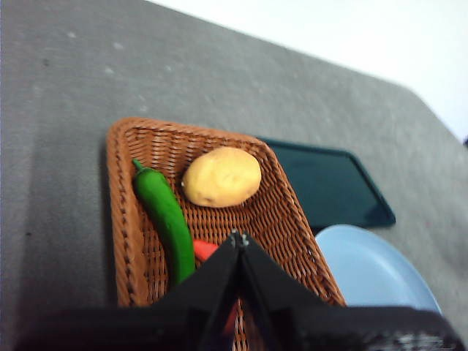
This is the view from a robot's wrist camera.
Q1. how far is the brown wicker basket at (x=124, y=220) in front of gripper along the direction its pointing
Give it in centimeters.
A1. 12.7 cm

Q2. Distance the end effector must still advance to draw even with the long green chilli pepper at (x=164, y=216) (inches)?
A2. 6.7 in

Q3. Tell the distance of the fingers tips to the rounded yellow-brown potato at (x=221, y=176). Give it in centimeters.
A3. 21.2 cm

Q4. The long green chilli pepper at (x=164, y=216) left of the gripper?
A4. yes

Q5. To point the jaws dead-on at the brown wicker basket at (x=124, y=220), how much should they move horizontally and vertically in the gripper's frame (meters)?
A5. 0.091 m left, 0.053 m down

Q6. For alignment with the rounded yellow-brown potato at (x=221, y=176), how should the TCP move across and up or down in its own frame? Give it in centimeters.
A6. 1.9 cm left, 4.6 cm down

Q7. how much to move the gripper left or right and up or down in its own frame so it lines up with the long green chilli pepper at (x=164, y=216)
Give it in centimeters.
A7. 7.0 cm left, 7.2 cm down

